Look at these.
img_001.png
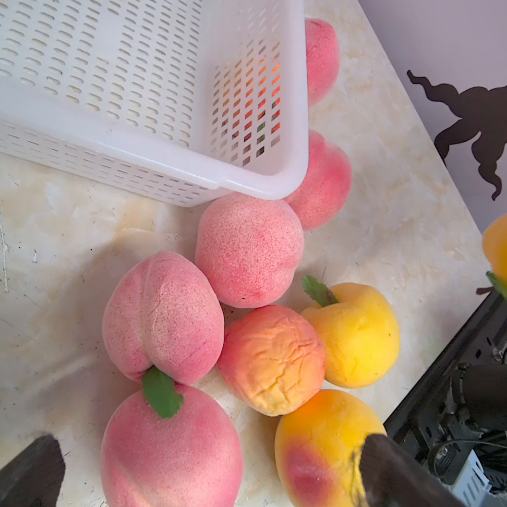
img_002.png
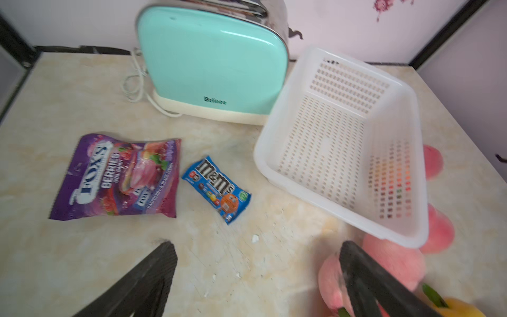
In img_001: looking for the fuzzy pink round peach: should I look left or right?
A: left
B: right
A: left
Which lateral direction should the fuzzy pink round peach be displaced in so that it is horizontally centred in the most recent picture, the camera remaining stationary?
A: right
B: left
B: left
